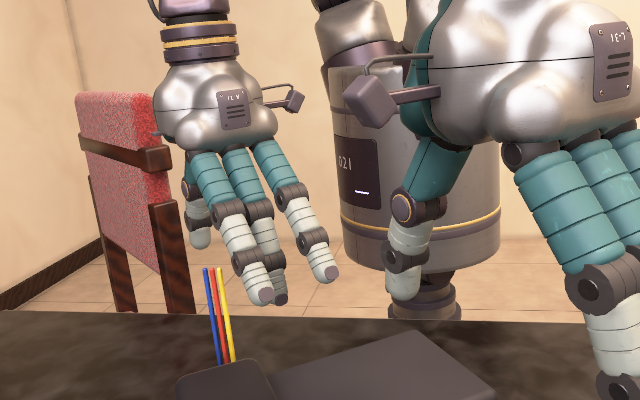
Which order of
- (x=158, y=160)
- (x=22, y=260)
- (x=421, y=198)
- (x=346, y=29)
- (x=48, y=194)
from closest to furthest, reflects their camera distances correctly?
1. (x=421, y=198)
2. (x=158, y=160)
3. (x=346, y=29)
4. (x=22, y=260)
5. (x=48, y=194)

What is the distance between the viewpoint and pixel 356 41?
3.855 feet

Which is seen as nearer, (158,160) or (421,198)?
(421,198)

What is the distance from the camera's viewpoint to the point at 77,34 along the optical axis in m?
3.345

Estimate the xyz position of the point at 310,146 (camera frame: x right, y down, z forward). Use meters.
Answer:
(-0.055, -0.308, 3.206)

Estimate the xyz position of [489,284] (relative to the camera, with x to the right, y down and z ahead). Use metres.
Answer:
(0.781, 0.389, 2.566)

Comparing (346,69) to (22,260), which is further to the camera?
(22,260)

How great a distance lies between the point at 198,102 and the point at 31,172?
2804 millimetres

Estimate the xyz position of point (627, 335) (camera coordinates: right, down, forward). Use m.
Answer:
(0.151, 0.067, 0.274)

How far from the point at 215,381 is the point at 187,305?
2.024 feet

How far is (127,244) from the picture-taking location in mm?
1270

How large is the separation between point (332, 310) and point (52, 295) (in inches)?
61.11

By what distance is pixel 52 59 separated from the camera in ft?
10.447

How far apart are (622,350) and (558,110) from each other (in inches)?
4.88

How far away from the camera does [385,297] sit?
254.2 cm

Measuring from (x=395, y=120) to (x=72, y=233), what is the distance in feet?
9.202

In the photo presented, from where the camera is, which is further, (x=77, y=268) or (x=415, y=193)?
(x=77, y=268)

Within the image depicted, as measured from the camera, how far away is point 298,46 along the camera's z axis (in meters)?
3.060

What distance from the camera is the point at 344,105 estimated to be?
3.592 feet

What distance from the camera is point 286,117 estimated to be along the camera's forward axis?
3.190 metres

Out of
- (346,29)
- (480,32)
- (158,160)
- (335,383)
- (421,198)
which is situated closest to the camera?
(480,32)

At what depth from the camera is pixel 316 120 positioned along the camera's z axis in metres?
3.154

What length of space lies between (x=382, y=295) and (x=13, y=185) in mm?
1968
